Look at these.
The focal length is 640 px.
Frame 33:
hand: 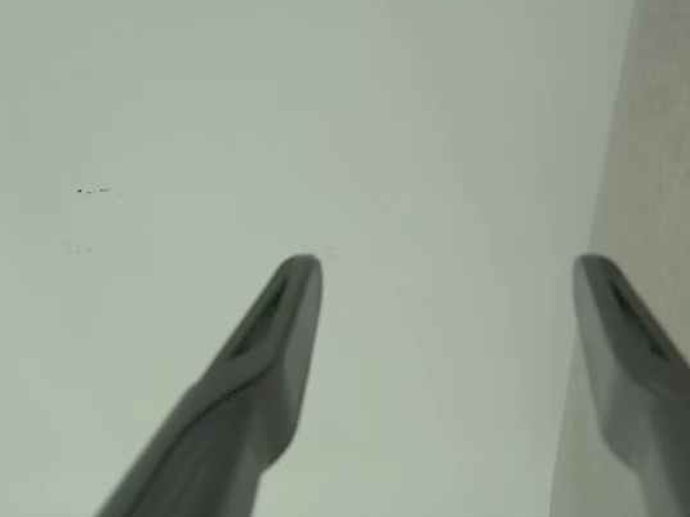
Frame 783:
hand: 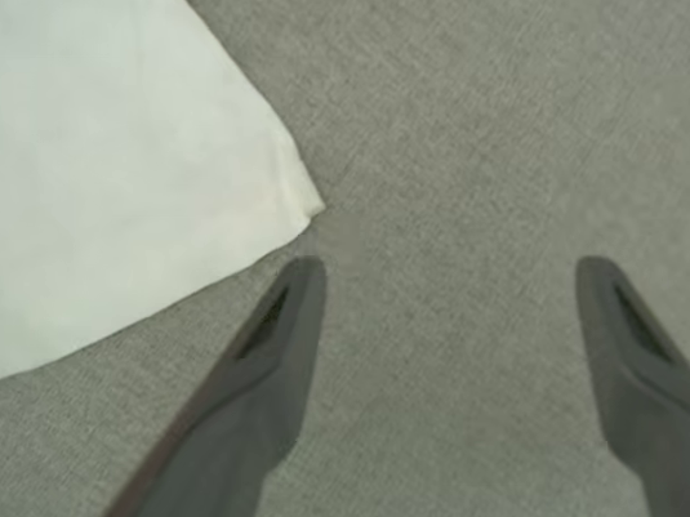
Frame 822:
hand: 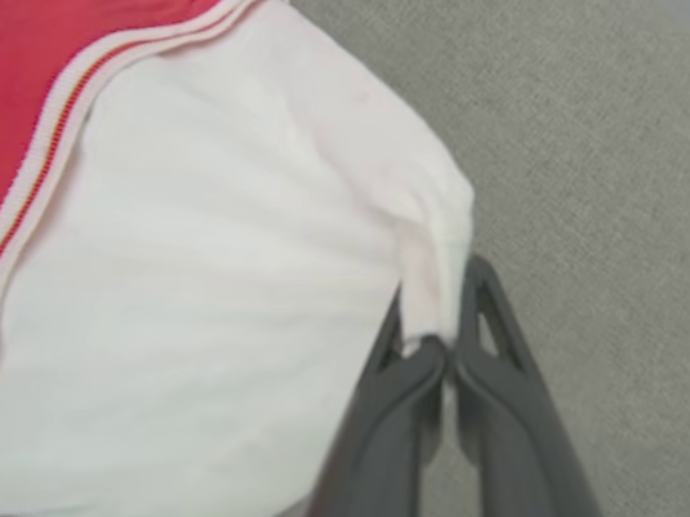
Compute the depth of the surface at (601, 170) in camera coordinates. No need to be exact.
27 cm.
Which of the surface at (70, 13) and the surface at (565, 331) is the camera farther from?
The surface at (565, 331).
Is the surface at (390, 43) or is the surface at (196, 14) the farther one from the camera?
The surface at (390, 43).
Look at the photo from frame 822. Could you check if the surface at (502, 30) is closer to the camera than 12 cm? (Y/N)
N.
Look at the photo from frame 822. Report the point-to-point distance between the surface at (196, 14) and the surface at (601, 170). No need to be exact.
18 cm.
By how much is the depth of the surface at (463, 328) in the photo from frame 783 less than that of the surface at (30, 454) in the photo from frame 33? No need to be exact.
82 cm.
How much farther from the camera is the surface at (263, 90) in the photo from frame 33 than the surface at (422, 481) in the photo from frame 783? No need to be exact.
42 cm.
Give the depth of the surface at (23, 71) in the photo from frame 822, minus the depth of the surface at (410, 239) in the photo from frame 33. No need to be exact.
-51 cm.
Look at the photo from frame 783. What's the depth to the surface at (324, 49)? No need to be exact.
21 cm.
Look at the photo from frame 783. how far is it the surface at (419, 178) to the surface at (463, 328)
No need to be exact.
5 cm.
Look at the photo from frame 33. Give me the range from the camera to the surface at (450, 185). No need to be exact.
68 cm.
